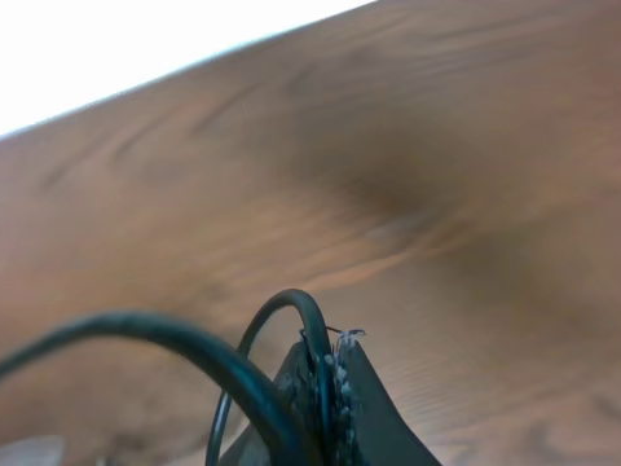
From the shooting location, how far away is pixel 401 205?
1.524 feet

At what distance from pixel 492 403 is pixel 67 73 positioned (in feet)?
1.997

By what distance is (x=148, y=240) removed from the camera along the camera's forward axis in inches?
18.93

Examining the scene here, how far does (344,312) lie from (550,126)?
32.1 centimetres

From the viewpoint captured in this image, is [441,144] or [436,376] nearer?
[436,376]

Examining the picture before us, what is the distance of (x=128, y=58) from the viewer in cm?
52.9

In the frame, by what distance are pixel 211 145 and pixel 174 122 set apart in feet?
0.204

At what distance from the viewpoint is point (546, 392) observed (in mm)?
392

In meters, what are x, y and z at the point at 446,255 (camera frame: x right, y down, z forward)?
(0.145, 0.024, 0.441)

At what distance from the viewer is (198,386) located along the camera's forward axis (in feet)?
1.398

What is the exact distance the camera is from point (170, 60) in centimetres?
54.8

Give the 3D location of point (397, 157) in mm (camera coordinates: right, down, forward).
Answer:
(101, -88, 483)

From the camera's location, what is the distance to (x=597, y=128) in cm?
46.9

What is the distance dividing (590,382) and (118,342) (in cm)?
47.4

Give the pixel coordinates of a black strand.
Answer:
(155,339)

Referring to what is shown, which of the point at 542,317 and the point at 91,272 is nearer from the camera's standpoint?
the point at 542,317

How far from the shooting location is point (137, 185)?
50.5cm

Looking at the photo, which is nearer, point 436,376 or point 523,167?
point 436,376
